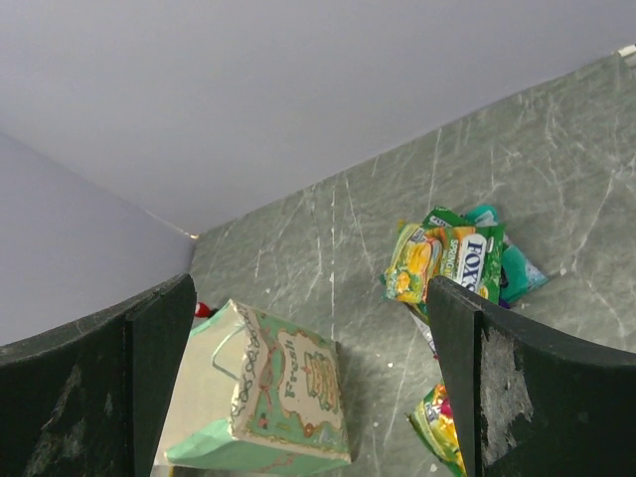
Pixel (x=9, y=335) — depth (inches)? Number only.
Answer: 30.1
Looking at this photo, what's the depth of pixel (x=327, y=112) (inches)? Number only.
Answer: 32.2
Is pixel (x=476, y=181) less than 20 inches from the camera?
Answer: No.
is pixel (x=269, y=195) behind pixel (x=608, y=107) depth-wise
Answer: Yes.
